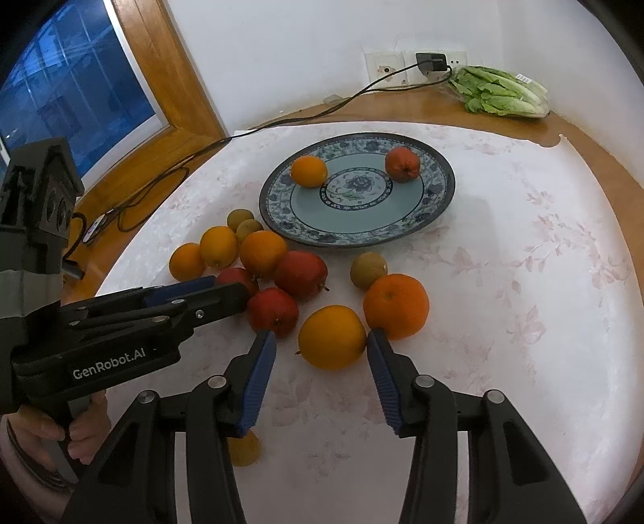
The image puts the spot at pixel (249, 288) at a depth of 6.2 inches.
The distance between the lens and the spot at pixel (491, 245) is 6.0 inches.
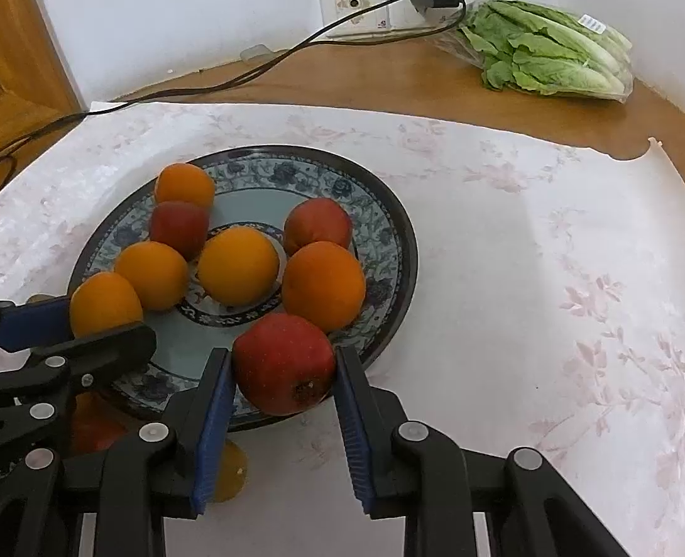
The image puts the spot at pixel (136, 354) at a depth of 5.1 inches.
The distance between the lens and the spot at pixel (192, 351) is 6.3 inches.
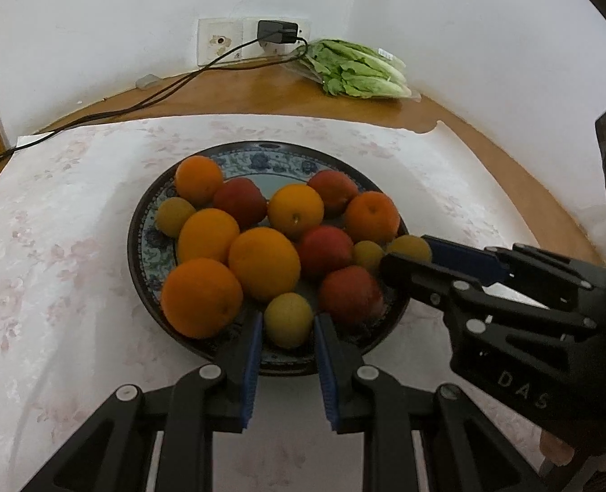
The image puts the spot at pixel (364, 317) at a depth of 4.9 inches.
The distance between the lens and the spot at pixel (347, 183) is 7.0 inches.
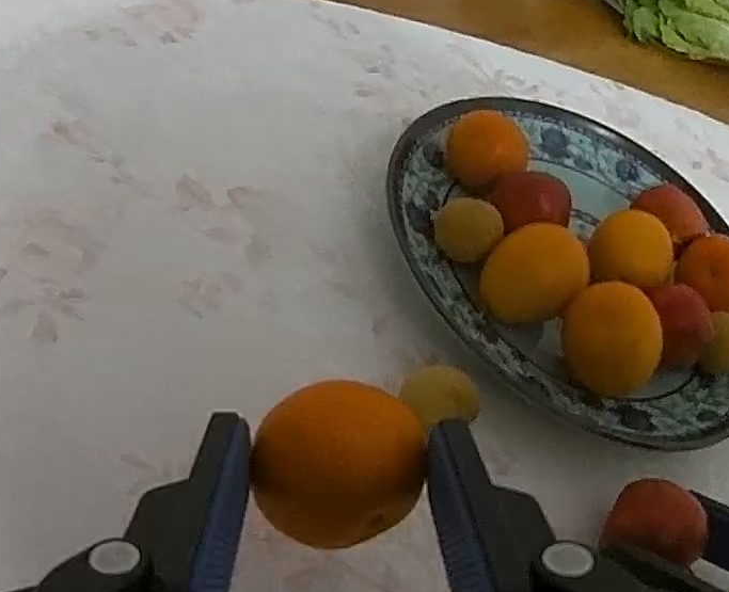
The image puts the spot at pixel (308, 115) at a depth of 10.7 inches.
The distance between the lens and the spot at pixel (670, 287) is 8.4 inches.
